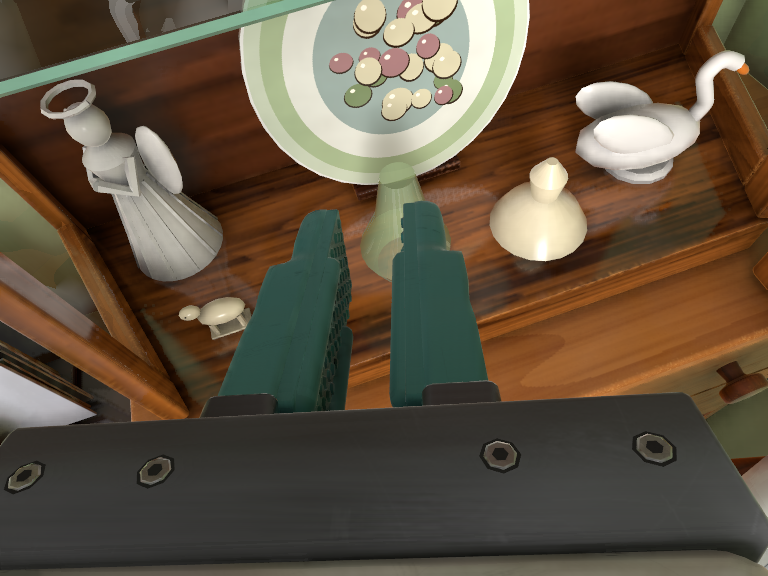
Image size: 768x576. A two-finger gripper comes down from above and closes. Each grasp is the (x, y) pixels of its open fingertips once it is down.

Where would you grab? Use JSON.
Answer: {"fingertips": [[504, 174], [591, 193]]}

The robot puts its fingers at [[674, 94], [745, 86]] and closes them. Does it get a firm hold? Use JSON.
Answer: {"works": true}

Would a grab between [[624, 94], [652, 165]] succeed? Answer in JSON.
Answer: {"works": true}

